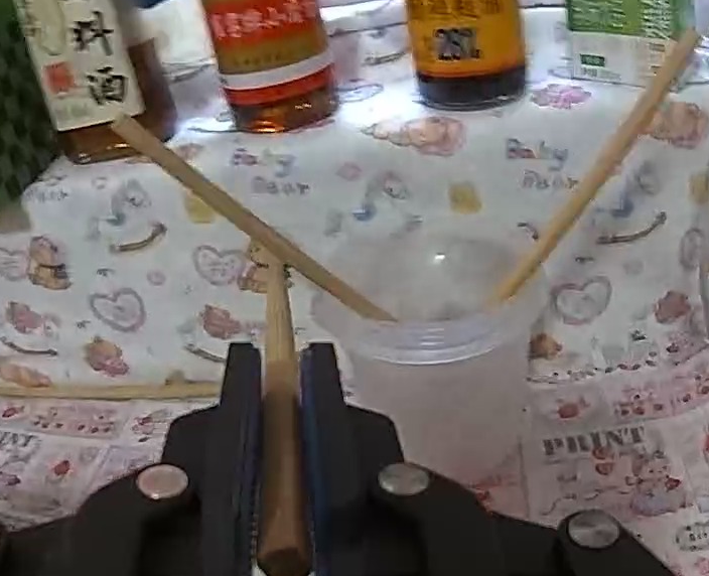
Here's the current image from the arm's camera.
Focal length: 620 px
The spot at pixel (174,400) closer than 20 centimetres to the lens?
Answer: no
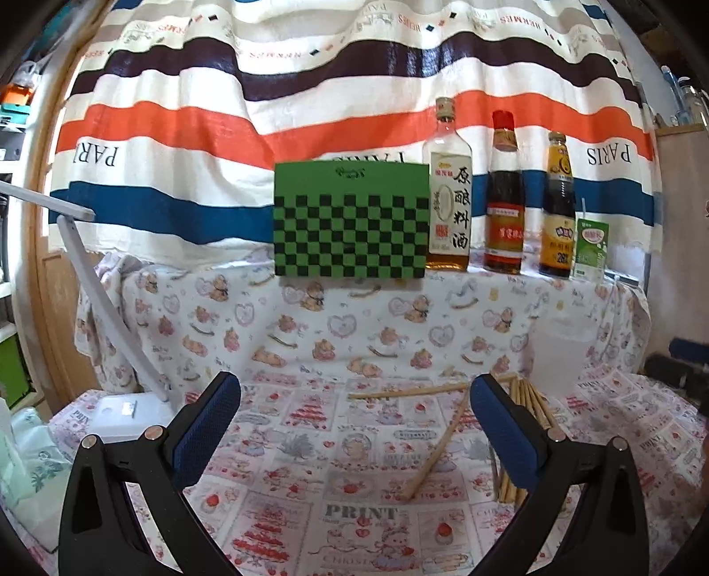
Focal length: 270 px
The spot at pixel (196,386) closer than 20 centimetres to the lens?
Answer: no
